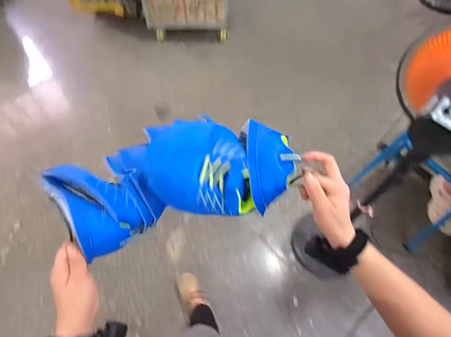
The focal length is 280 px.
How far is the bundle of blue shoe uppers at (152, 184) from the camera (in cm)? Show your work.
Endpoints: (60, 211), (290, 147)
Actual size ≈ 37.5 cm
Size in pixels = √((290 - 60)² + (211 - 147)²) = 239 px
Distance = focal length · actual size / size in pixels = 280 · 37.5 / 239 = 43.9 cm
